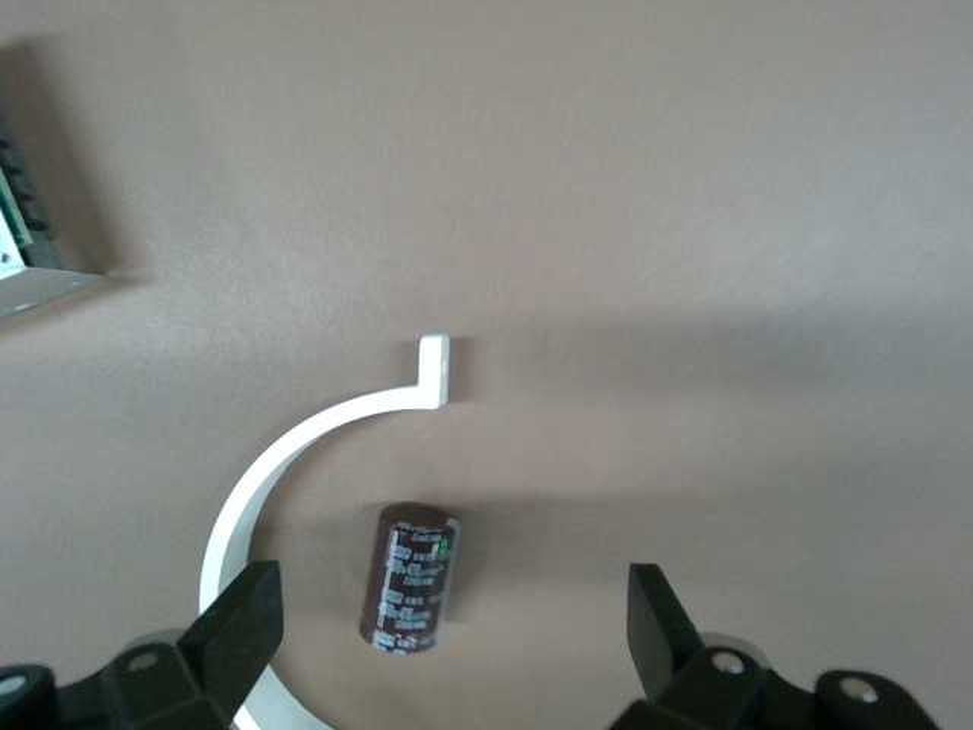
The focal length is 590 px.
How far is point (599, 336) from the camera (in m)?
0.225
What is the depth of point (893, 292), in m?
0.222
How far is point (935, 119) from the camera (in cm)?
21.6
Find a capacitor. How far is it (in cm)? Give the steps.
Pixel: (417, 536)
Edges: (396, 653), (422, 505)
Size in pixels = sqrt((422 - 396)^2 + (653 - 505)^2) = 150 px
Physical size ≈ 5.2 cm
Distance = focal length * physical size / size in pixels = 590 * 5.2 / 150 = 20.5 cm
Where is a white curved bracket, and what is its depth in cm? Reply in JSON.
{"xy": [271, 706], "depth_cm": 22.6}
